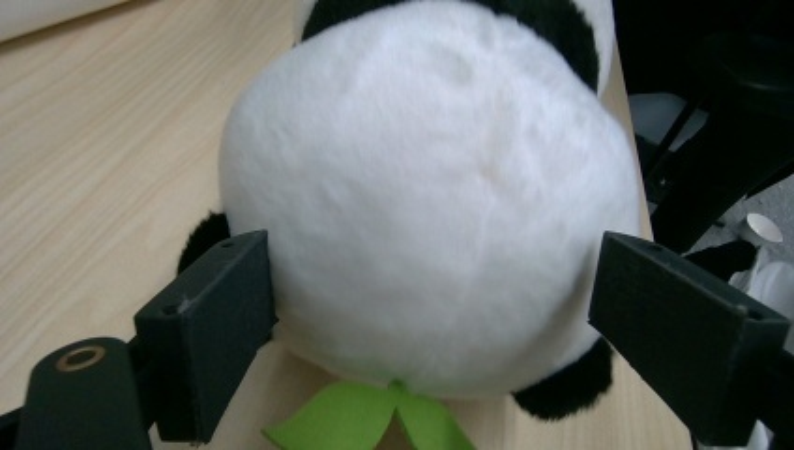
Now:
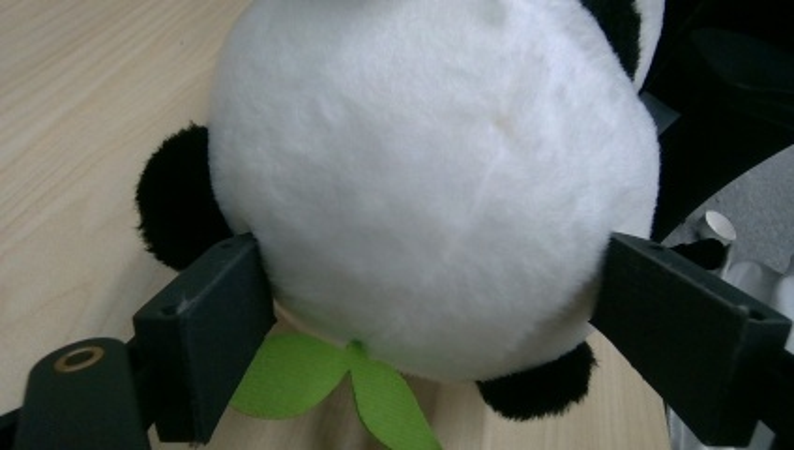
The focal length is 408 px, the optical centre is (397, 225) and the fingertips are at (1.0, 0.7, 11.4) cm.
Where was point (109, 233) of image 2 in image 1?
[168, 252]
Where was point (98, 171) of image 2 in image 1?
[157, 199]
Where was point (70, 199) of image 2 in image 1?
[136, 224]
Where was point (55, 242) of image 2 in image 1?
[125, 261]
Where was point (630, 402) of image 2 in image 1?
[649, 398]
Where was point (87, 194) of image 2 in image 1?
[149, 218]
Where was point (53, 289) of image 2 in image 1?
[126, 300]
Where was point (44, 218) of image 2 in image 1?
[116, 240]
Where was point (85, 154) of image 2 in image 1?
[146, 185]
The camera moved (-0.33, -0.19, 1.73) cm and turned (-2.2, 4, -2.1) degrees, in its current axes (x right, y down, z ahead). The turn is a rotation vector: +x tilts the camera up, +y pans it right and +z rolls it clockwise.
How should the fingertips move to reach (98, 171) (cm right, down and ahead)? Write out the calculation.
In image 1: (157, 199)
Lens distortion: small, but there's too little parallax to triangulate reliably
Depth by eye ≈ 16.5 cm
Right of the camera = (x − centre x) × depth ÷ focal length = (98 − 397) × 16.5 ÷ 408 = -12.1 cm
Down from the camera = (y − centre y) × depth ÷ focal length = (171 − 225) × 16.5 ÷ 408 = -2.2 cm
From the fingertips = (right, down, depth) − fingertips = (-12.1, -2.2, 16.5) − (1.0, 0.7, 11.4) = (-13.1, -2.9, 5.1) cm
If I closed now, would that point be between the fingertips? no
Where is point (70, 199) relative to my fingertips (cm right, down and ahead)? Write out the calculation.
In image 1: (136, 224)
Lens distortion: small
With the camera's turn undone = (136, 224) rotated by (2.2, -4, 2.1) degrees = (94, 197)
Shift in x = 94 − 70 = 24 px
Pixels from centre = 94 − 397 = -303 px
Depth = (focal length × move right − pixels from centre × move ahead) ÷ shift = (408 × (-0.33) − (-303) × 1.73) ÷ 24 = (-134.64 − (-524.19)) ÷ 24 = 389.55 ÷ 24 = 16.2 cm
Right of the camera = (x − centre x) × depth ÷ focal length = (70 − 397) × 16.2 ÷ 408 = -13.0 cm
Down from the camera = (y − centre y) × depth ÷ focal length = (199 − 225) × 16.2 ÷ 408 = -1.0 cm
From the fingertips = (right, down, depth) − fingertips = (-13.0, -1.0, 16.2) − (1.0, 0.7, 11.4) = (-14.0, -1.7, 4.8) cm
If I closed now, would that point be between the fingertips? no
